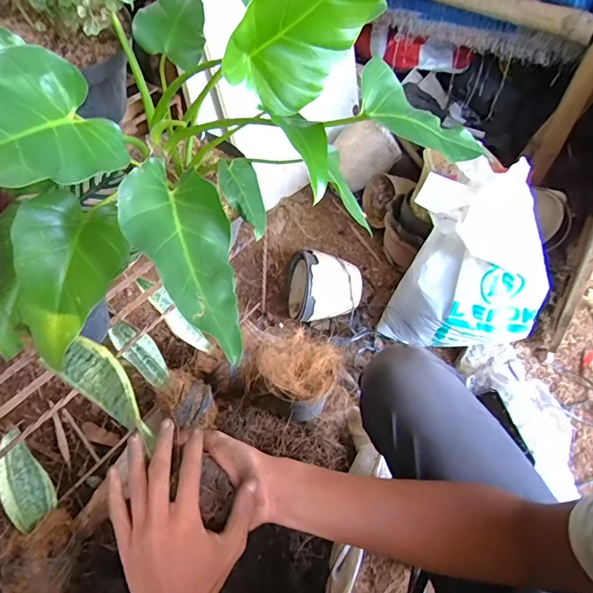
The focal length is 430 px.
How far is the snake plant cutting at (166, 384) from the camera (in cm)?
81.4
